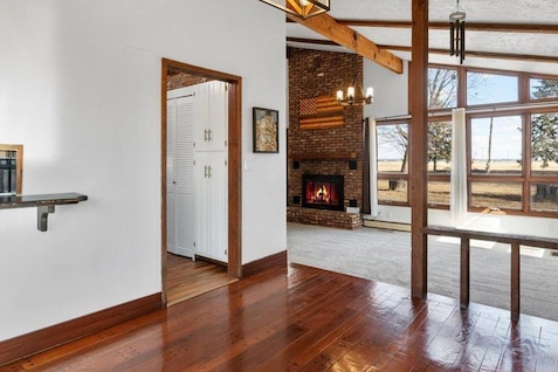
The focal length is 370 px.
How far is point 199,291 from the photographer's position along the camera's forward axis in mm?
3681

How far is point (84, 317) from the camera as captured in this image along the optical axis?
274cm

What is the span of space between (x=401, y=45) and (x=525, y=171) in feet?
10.3

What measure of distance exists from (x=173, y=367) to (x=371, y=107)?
6.96 meters

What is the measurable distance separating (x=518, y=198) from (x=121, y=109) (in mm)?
6839

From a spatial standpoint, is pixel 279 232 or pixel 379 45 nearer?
pixel 279 232

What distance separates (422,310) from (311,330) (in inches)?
42.0

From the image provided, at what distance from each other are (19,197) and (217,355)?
1.60 m

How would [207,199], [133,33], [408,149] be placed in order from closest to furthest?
[133,33]
[207,199]
[408,149]

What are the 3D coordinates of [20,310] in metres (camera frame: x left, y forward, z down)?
(1.68, 2.43, 0.81)

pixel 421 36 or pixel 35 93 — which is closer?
pixel 35 93

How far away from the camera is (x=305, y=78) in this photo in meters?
8.75

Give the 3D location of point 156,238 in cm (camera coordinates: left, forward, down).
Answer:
(106, 323, 45)

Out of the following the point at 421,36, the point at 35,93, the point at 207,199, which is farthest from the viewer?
the point at 207,199

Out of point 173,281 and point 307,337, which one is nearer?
point 307,337

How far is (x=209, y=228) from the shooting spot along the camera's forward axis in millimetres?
4490

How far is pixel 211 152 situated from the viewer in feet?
14.4

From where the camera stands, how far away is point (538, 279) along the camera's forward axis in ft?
15.5

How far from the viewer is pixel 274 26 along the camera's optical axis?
4.41 metres

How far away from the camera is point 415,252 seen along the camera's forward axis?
11.9ft

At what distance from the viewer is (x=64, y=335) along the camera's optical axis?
8.62ft

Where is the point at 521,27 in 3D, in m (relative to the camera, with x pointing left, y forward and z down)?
(-2.76, 4.26, -1.81)

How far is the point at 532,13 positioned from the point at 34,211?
4.92 metres
